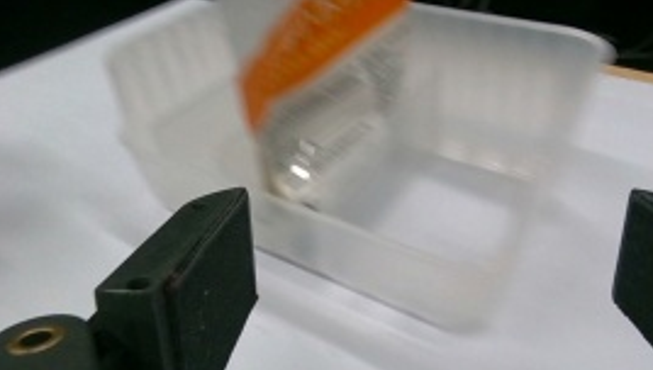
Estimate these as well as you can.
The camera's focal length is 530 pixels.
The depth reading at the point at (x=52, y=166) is 38.2cm.
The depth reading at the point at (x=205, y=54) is 34.1cm.
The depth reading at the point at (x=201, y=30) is 33.6cm.
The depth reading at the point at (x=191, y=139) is 29.8cm.
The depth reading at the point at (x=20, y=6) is 109.8cm.
